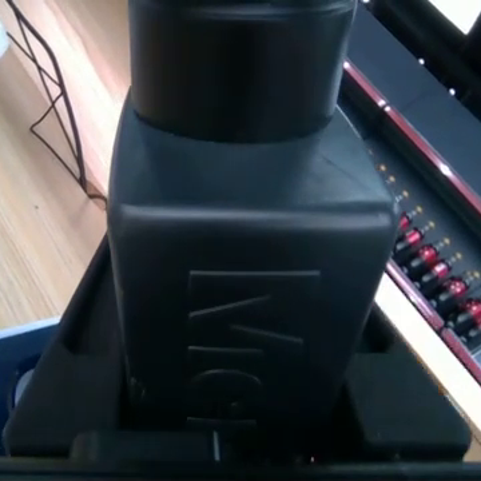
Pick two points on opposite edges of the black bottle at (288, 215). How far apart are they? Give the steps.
Physical size ~ 3.6 cm
Edges: (108, 215), (397, 215)
Apparent size = 397 - 108 = 289 px
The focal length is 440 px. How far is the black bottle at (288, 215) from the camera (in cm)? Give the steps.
Distance = focal length * physical size / apparent size = 440 * 3.6 / 289 = 5.5 cm
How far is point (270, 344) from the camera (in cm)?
6.5
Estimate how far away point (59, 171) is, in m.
0.450
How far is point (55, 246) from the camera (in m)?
0.335
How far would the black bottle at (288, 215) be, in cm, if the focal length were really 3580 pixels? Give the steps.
Distance = focal length * physical size / apparent size = 3580 * 3.6 / 289 = 44.6 cm
